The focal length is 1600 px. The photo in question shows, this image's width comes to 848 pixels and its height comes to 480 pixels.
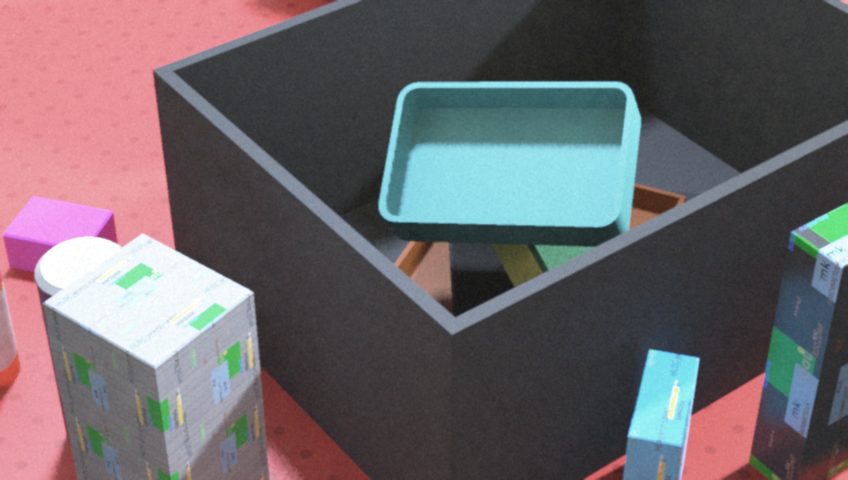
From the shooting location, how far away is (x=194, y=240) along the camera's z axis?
102.8 cm

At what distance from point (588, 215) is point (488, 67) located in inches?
9.28

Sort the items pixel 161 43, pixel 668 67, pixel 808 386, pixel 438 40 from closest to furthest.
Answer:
pixel 808 386 < pixel 438 40 < pixel 668 67 < pixel 161 43

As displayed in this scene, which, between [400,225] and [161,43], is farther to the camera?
[161,43]

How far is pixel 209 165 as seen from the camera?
3.147 ft

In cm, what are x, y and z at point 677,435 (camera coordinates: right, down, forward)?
(13.4, 10.4, 84.6)

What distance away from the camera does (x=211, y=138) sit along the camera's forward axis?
0.941 meters

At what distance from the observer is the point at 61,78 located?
127.7 cm

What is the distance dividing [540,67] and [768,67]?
0.171m

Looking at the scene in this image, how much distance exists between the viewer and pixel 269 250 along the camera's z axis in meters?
0.934

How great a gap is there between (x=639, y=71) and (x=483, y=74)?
5.67 inches

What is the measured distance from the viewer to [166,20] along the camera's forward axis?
1346 mm

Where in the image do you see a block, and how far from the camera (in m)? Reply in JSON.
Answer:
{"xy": [53, 229], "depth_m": 1.078}

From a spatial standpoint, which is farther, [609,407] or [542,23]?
[542,23]

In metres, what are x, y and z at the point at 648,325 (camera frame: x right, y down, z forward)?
(0.126, 0.048, 0.897)

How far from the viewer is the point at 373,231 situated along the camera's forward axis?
1120 mm

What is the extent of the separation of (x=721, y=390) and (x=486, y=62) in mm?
303

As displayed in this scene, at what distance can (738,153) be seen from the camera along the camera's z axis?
3.829ft
